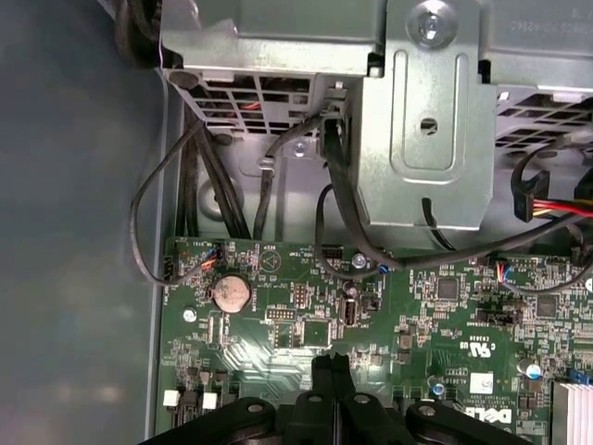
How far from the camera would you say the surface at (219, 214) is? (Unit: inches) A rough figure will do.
about 9 in
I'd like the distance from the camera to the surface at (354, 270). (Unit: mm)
about 209 mm
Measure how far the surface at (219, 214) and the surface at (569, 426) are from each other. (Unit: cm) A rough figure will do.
about 23 cm
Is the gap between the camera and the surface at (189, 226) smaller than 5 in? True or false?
false
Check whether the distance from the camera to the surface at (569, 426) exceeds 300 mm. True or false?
false
